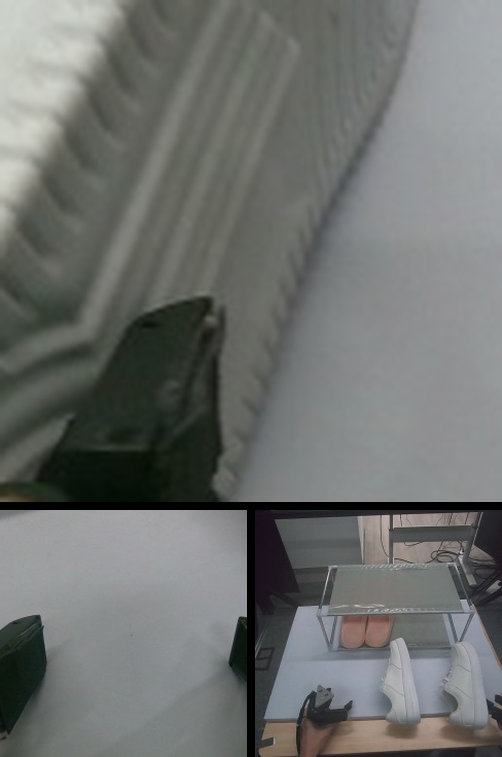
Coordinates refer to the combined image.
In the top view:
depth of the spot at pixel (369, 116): 187 mm
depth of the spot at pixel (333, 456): 150 mm
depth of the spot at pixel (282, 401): 159 mm
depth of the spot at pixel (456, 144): 190 mm
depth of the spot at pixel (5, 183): 85 mm
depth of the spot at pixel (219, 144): 121 mm
